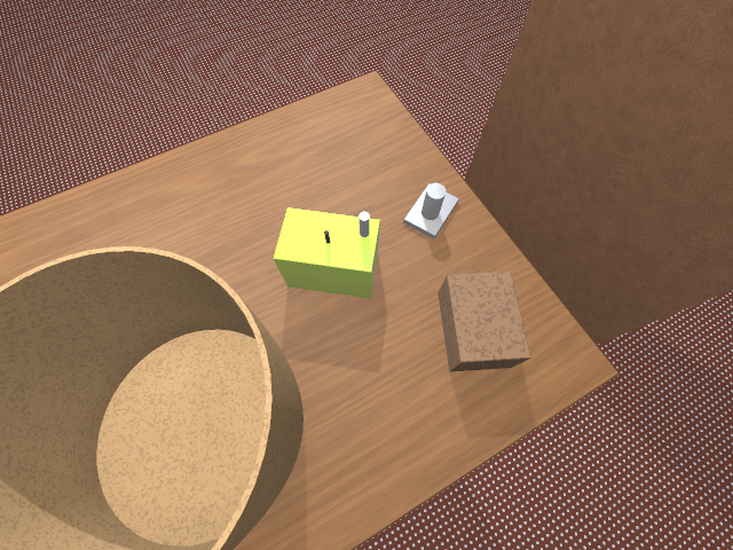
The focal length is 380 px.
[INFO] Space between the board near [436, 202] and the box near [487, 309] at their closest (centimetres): 6.9
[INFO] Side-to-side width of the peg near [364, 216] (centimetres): 1.0
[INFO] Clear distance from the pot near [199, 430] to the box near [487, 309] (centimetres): 14.8
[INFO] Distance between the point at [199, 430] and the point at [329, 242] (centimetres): 21.9
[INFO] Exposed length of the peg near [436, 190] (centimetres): 4.4
